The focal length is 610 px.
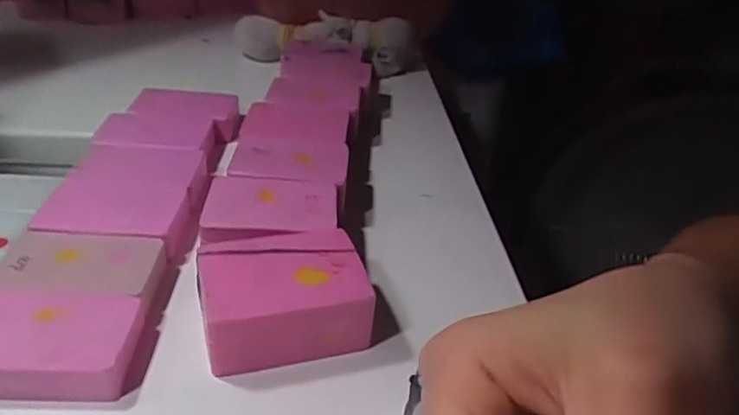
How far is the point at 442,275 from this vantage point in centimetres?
33.9

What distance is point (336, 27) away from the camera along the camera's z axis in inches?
20.62

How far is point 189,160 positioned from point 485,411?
0.946 ft

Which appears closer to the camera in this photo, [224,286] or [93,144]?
[224,286]

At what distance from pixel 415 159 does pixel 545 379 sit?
0.992ft

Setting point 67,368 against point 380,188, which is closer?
point 67,368

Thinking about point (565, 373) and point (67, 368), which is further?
point (67, 368)

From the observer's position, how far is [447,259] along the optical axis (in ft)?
1.148

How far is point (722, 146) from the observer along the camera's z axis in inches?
39.88

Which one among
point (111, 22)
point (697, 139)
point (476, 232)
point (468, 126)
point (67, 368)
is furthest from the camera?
point (697, 139)

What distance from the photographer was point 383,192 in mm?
395

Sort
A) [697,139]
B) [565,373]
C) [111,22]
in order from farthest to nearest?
[697,139]
[111,22]
[565,373]

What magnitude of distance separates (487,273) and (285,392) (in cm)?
13.5

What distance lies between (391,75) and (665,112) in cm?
61.4

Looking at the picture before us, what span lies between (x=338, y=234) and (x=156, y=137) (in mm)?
173

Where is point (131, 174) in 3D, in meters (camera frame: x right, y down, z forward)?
(-0.142, -0.020, 0.361)

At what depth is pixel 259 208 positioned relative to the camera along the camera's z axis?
1.034 ft

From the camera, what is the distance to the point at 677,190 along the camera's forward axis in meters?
1.014

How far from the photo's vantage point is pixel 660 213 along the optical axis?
1.029 metres

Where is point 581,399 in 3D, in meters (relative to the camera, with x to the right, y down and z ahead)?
(0.046, 0.042, 0.132)

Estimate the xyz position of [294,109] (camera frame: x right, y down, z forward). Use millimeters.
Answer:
(-53, -69, 426)

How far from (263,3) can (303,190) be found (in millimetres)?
361

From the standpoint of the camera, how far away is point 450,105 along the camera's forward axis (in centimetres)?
69.9
